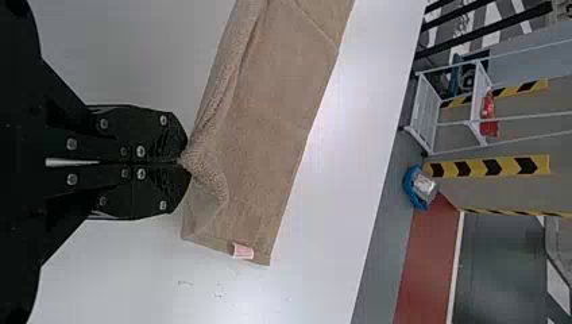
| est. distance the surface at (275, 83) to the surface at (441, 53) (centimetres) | 299 |
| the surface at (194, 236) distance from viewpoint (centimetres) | 34 |
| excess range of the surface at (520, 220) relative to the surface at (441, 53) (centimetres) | 142 |
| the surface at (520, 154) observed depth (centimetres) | 194 |
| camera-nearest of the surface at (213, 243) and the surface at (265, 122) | surface at (213, 243) |
